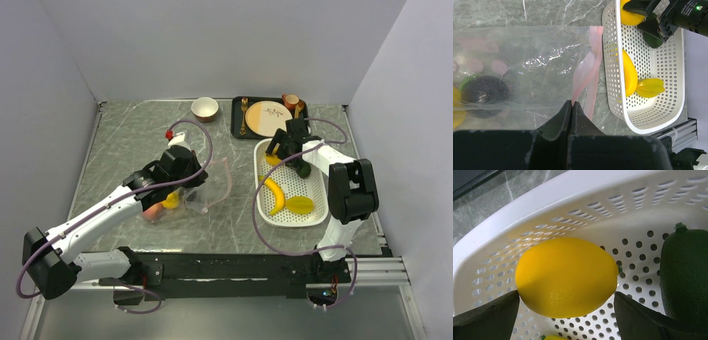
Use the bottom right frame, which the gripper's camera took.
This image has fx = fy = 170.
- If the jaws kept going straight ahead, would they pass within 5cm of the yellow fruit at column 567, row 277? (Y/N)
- Y.
